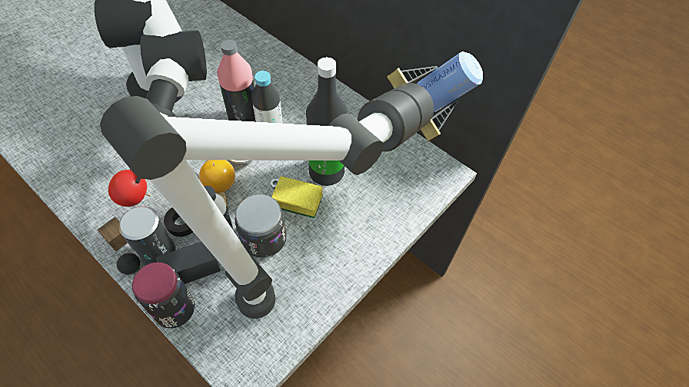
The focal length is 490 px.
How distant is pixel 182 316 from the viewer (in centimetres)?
83.2

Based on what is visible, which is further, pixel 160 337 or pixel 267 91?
pixel 160 337

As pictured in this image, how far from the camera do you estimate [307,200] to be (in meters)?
0.967

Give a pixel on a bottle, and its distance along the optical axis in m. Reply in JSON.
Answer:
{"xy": [236, 84], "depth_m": 0.972}

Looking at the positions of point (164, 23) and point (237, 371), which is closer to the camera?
point (237, 371)

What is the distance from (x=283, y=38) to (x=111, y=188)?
77.8 centimetres

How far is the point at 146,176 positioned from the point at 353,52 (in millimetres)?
916

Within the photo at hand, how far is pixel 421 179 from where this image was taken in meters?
1.045

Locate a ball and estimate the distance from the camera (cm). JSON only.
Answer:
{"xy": [128, 263], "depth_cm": 87.9}

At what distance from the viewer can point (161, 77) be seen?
941 millimetres

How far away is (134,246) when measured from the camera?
0.837 metres

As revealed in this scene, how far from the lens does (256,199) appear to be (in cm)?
88.9

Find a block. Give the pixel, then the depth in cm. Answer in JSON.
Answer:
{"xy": [191, 262], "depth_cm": 86.6}

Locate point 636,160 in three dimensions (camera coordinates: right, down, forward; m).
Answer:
(1.204, -0.138, 2.018)

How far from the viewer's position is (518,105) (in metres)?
0.997

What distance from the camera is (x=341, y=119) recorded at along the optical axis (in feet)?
1.936

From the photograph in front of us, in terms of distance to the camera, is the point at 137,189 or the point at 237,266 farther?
the point at 137,189

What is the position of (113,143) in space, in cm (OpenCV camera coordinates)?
(-20.3, -4.4, 43.0)

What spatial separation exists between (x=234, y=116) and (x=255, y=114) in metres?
0.055

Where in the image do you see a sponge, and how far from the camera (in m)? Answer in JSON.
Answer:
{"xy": [297, 196], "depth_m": 0.971}

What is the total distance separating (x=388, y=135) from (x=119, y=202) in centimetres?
51.3
